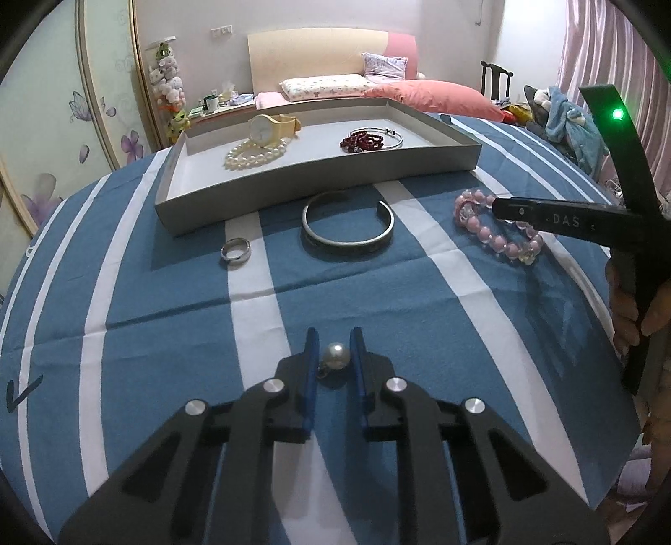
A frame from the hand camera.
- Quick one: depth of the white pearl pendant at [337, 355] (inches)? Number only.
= 4.5
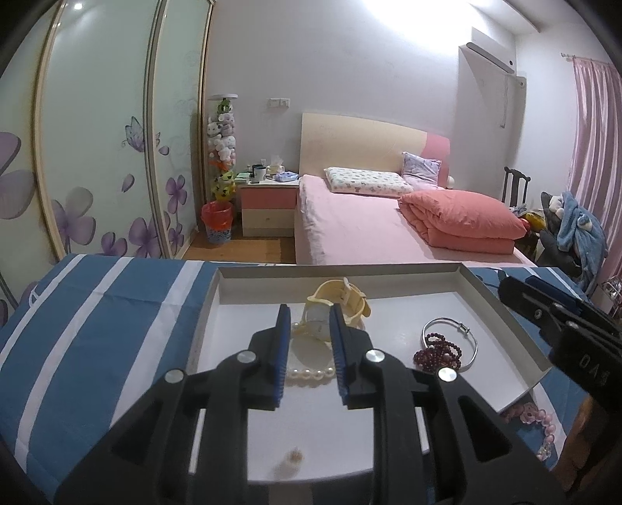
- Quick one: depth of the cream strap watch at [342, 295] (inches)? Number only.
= 9.7
